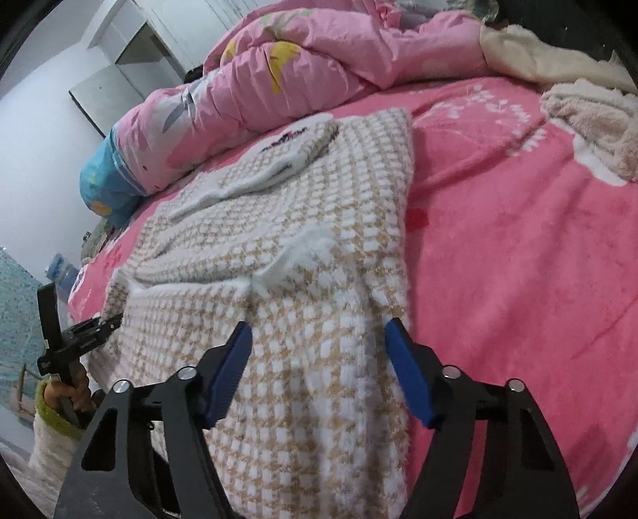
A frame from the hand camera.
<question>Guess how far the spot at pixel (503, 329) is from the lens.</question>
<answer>3.7in</answer>
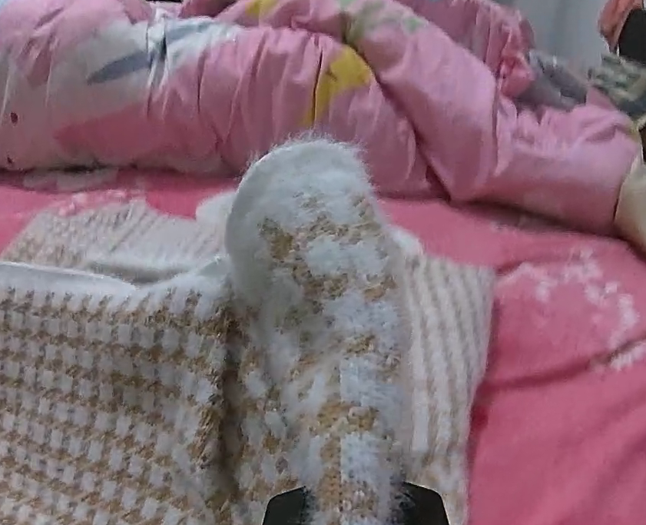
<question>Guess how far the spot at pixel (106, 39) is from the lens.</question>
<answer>20.7in</answer>
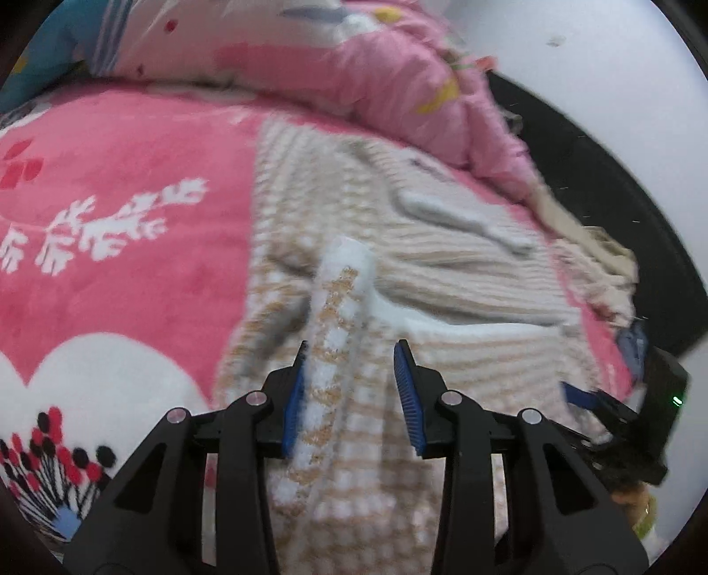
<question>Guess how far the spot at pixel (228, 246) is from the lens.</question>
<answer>6.1in</answer>
